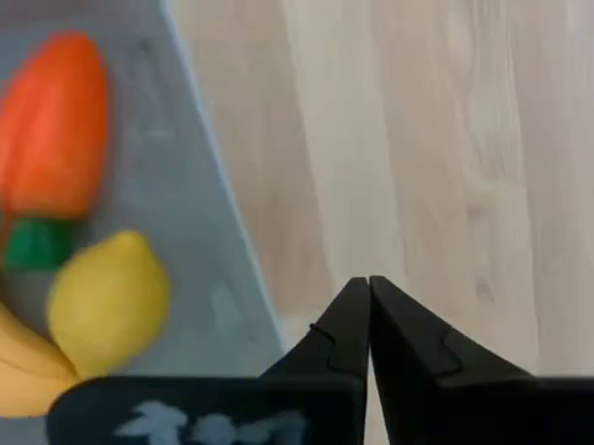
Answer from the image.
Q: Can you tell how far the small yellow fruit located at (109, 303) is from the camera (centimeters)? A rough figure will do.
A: 14
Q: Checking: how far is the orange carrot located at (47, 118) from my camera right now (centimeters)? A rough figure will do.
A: 14
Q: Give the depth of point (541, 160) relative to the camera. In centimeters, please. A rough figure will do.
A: 24
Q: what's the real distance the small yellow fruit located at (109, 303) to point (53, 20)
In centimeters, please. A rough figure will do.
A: 12
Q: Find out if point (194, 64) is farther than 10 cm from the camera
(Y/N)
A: Y
